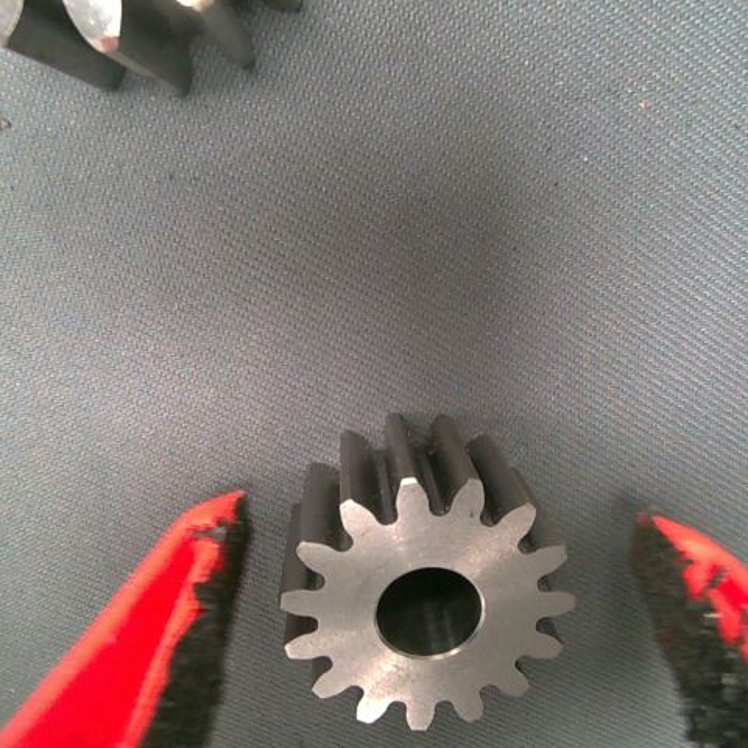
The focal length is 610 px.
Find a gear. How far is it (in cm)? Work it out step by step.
Pixel: (416, 564)
Edge pixels: (287, 554), (548, 589)
Apparent size = sqrt((548 - 287)^2 + (589 - 554)^2) = 263 px
Physical size ≈ 3.7 cm
Distance from the camera = focal length * physical size / apparent size = 610 * 3.7 / 263 = 8.6 cm
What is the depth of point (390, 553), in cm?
8.1
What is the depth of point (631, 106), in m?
0.092
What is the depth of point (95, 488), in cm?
10.2
